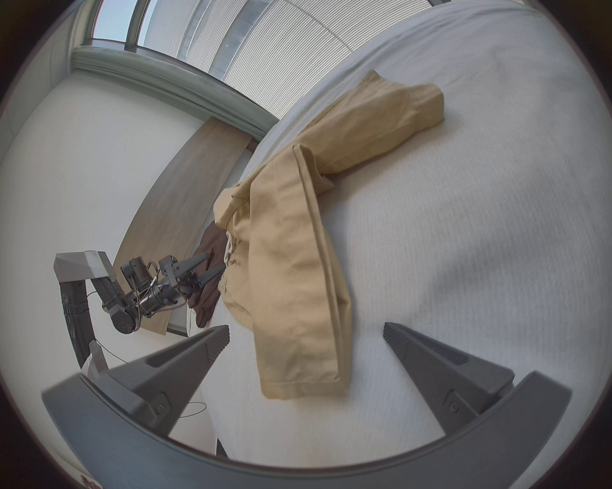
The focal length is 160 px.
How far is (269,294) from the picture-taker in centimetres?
10.0

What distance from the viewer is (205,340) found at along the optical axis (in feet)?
0.215

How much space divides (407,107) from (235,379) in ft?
1.054

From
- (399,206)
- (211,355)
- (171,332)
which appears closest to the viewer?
(211,355)

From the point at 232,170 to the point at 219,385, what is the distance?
1.241 m

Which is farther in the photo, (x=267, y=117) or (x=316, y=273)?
(x=267, y=117)

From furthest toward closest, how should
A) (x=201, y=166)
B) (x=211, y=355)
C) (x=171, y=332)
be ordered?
(x=201, y=166) → (x=171, y=332) → (x=211, y=355)

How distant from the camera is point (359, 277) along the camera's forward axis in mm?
100

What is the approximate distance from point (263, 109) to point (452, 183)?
1.372 metres

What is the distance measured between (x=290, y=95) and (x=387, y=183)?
4.324ft

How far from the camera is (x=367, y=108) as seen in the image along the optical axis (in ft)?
0.328

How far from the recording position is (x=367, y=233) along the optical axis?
0.108m

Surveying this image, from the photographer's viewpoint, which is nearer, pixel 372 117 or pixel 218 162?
pixel 372 117

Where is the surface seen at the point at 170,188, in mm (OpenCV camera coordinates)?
(-809, -337, 792)

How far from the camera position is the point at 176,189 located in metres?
0.812

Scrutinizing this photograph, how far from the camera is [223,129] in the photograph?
1.055 meters

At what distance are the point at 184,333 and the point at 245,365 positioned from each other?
2.793 feet

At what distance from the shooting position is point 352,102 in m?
0.203

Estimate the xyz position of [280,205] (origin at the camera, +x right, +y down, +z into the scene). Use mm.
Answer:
(-17, -27, 110)

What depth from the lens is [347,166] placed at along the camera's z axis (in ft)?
0.460

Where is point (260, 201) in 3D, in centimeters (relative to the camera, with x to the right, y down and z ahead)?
(-3.5, -3.3, 12.3)

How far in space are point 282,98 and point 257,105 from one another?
18.7 centimetres

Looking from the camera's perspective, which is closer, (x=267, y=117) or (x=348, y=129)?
(x=348, y=129)
